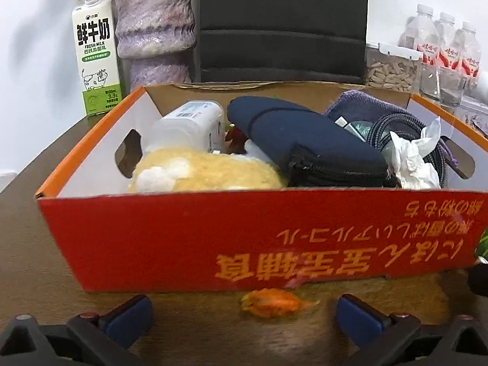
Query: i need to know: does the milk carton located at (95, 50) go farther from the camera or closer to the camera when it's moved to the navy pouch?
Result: closer
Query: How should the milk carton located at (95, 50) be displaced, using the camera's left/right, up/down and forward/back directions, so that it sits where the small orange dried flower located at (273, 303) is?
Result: right: 10.6 in, down: 13.2 in, back: 9.6 in
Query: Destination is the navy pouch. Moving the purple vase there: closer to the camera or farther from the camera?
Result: closer
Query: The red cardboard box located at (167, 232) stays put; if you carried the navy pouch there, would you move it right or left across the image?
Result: left
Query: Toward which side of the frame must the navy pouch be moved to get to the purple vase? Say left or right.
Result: left
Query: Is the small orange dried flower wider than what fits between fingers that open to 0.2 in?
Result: yes
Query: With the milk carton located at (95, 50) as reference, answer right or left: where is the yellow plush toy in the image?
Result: right
